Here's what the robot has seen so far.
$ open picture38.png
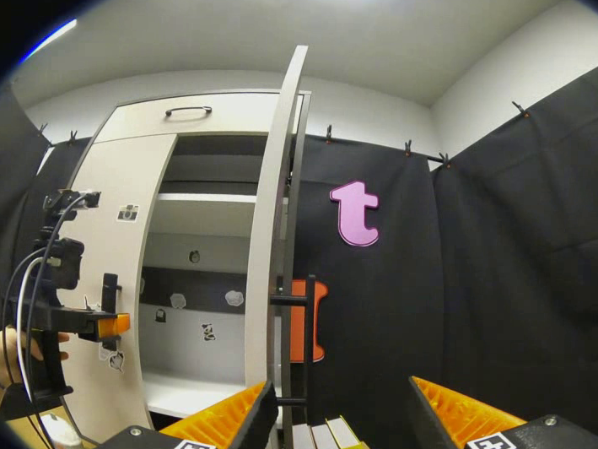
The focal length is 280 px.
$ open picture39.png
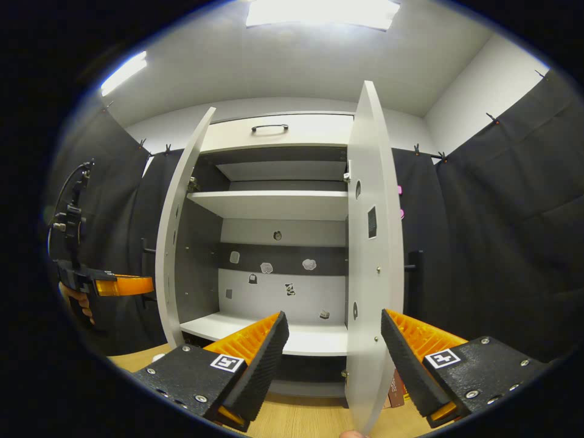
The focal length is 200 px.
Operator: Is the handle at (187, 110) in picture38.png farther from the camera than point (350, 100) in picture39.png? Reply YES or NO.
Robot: NO
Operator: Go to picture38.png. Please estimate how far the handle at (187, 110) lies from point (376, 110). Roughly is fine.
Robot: 169cm
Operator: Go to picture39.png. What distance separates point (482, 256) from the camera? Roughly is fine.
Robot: 56cm
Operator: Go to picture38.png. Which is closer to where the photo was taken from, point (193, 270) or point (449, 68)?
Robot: point (193, 270)
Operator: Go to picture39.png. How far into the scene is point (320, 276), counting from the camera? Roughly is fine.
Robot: 61cm
